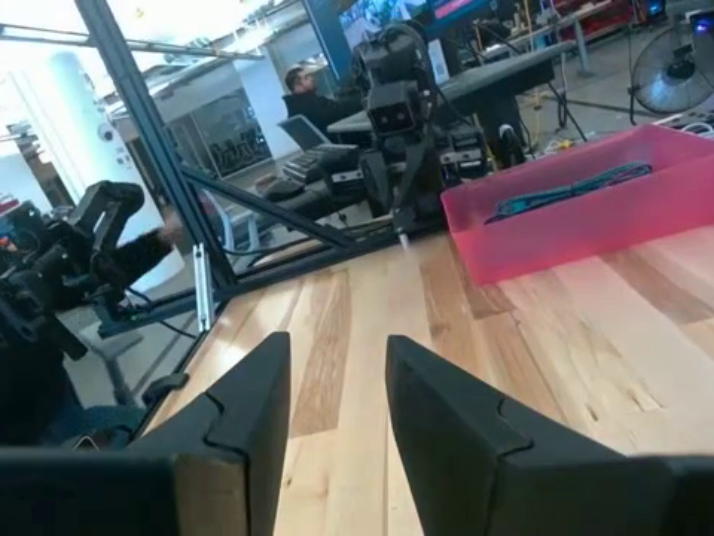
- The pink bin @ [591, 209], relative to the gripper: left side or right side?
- Right
